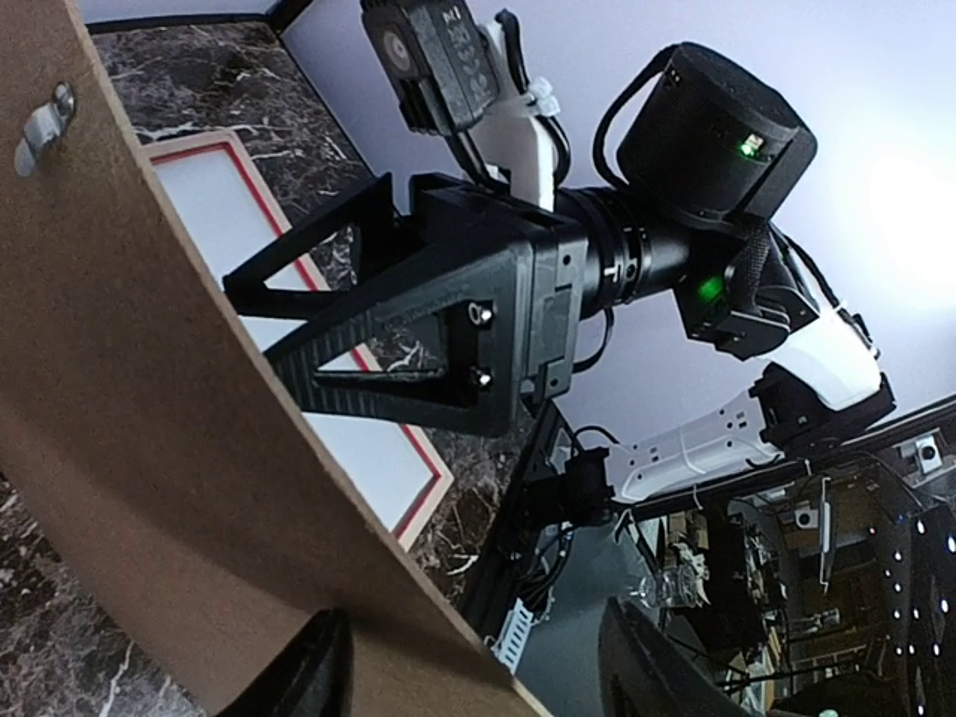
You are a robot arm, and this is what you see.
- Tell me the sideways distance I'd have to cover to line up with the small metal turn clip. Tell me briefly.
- Something like 3.0 inches to the left.
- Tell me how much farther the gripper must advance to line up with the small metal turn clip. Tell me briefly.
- About 0.5 inches, forward only.
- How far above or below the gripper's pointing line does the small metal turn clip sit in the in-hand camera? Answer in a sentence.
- Shift 3.9 inches up to line up.
